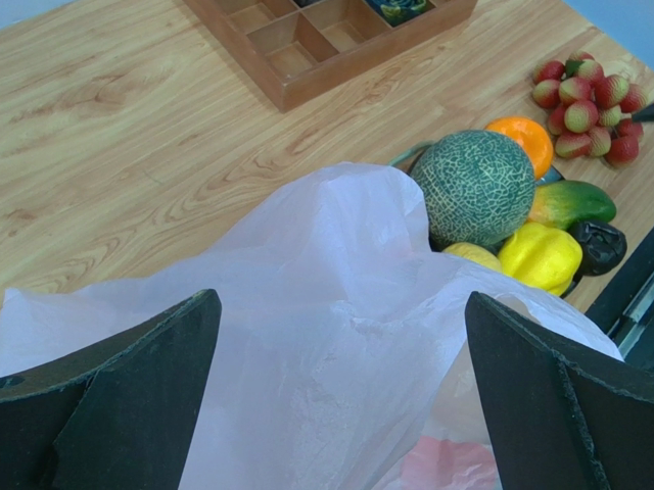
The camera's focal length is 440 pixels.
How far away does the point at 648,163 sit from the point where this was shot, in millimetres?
It's roughly 579mm from the lens.
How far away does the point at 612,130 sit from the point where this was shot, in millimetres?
It's roughly 565mm from the lens.
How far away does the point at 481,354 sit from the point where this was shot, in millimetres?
It's roughly 129mm from the lens.
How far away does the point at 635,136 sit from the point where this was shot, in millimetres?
It's roughly 550mm from the lens.
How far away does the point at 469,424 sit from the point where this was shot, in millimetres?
It's roughly 329mm from the lens.
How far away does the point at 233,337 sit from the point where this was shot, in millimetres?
It's roughly 194mm from the lens.
